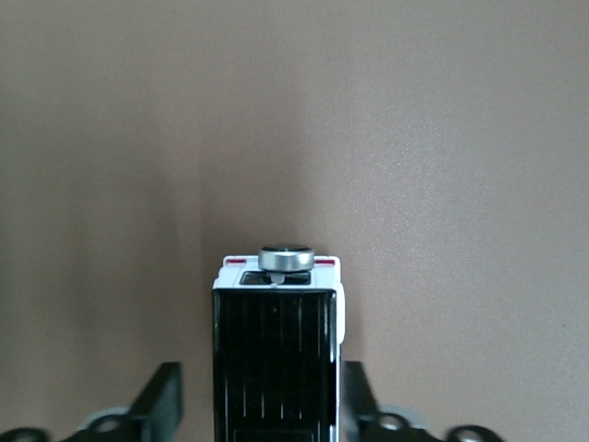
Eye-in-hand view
**Estimate the physical length of the round silver knob at pixel [280, 257] from the picture. No need to be exact.**
20 mm

**Give the depth of the round silver knob at pixel [280, 257] relative to the camera. No need to be exact.**
152 mm

